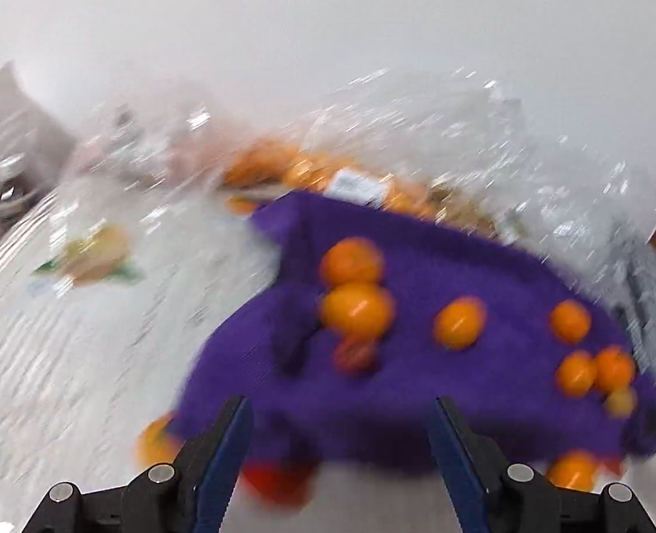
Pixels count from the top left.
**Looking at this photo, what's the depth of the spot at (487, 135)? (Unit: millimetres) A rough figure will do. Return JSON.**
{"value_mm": 394}

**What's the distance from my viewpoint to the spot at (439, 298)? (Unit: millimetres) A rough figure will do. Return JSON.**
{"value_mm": 283}

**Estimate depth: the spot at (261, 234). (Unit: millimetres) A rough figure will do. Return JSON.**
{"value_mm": 304}

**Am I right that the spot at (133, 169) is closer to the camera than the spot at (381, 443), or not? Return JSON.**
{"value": false}

